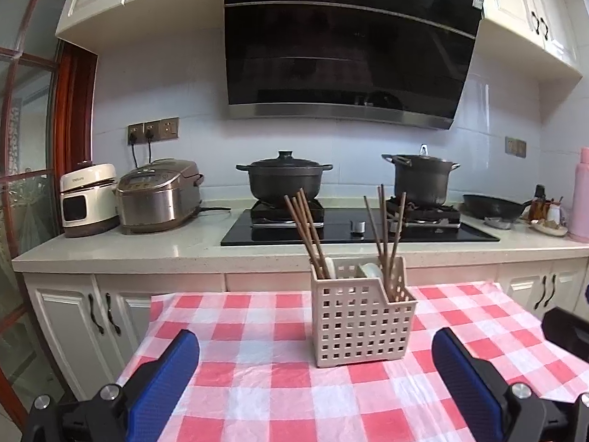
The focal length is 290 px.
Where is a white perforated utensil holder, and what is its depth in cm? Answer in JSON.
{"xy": [356, 327], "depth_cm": 38.2}
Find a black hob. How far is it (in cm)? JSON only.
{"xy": [335, 231], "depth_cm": 77.6}
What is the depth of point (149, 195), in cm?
72.3
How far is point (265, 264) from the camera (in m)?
0.60
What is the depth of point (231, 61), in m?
0.78
